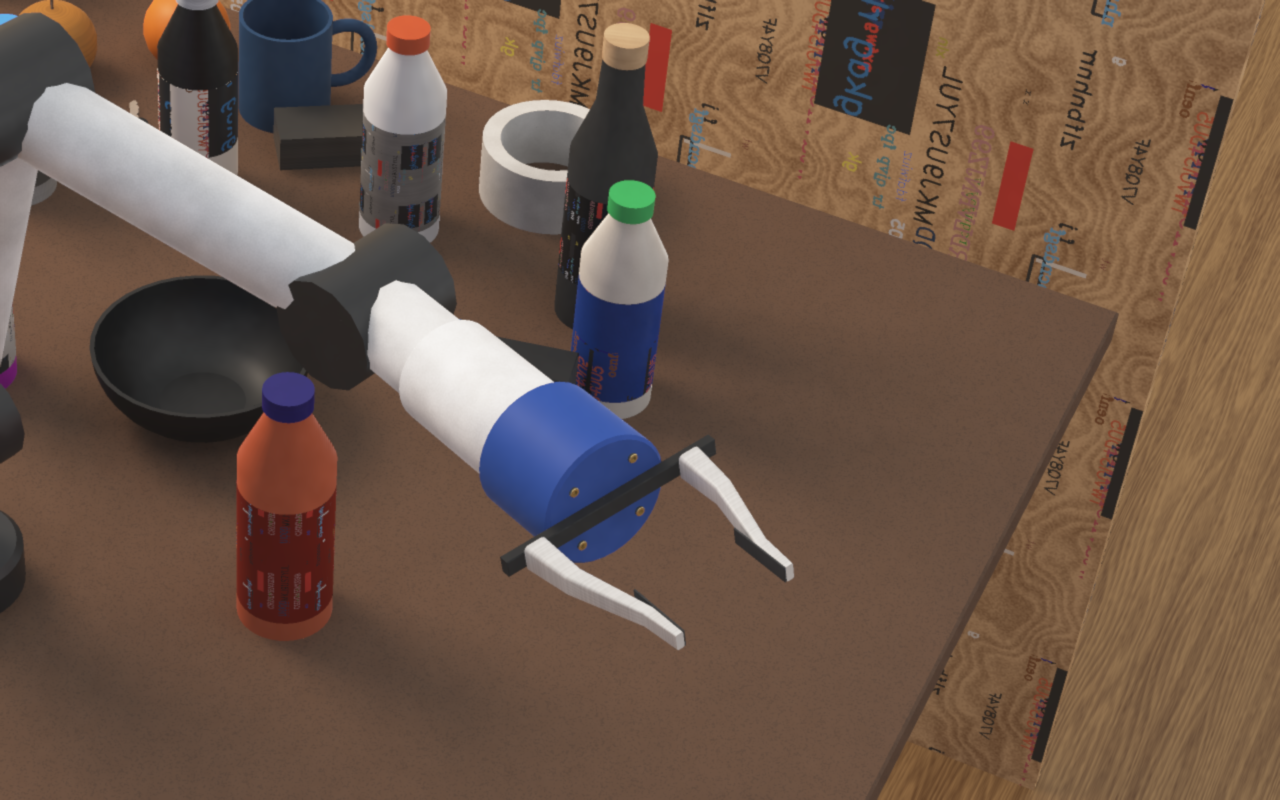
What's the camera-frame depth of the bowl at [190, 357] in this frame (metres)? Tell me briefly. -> Depth: 1.84 m.
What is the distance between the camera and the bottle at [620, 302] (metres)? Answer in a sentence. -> I'd say 1.78 m.
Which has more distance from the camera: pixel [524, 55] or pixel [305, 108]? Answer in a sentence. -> Pixel [524, 55] is farther.
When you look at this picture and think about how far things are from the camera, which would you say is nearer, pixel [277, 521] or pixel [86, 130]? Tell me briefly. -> Pixel [86, 130], by the look of it.
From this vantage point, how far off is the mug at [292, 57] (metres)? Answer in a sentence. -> Its depth is about 2.01 m.
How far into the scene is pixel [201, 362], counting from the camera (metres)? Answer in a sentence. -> Its depth is about 1.84 m.
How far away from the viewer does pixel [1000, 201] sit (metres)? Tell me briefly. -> Depth: 2.30 m.
